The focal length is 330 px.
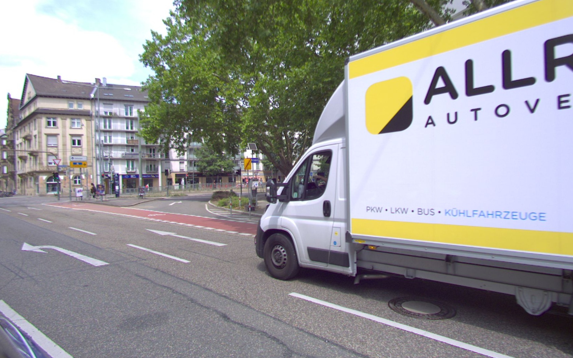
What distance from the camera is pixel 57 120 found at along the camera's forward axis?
64.5 meters

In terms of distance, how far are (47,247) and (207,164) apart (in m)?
66.0

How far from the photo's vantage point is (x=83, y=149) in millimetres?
66035

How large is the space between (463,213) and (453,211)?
0.33ft

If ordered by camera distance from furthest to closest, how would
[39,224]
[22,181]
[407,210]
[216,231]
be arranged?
[22,181] → [39,224] → [216,231] → [407,210]

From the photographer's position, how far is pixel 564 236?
2.66 m

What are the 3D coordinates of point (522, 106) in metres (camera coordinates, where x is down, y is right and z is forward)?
(-0.61, 2.06, 2.88)

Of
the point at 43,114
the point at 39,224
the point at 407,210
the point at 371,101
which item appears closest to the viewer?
the point at 407,210

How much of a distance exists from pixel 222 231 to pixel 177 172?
228 feet

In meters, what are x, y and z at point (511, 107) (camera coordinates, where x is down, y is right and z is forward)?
(-0.62, 2.00, 2.94)

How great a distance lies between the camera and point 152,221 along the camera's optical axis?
14671 mm

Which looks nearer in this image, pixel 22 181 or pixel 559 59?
pixel 559 59

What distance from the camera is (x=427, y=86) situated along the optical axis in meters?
3.43

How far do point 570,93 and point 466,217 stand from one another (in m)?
1.28

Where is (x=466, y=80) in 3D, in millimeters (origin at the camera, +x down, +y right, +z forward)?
(-925, 1747, 3206)

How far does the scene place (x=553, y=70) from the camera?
8.97ft

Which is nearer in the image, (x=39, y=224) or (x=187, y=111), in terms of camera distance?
(x=39, y=224)

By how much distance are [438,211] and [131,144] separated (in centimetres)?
7394

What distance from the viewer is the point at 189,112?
32521 mm

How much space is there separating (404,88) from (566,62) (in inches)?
57.2

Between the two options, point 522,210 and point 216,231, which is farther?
point 216,231

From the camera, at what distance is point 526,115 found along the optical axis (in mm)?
2857

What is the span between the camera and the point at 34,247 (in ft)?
27.3
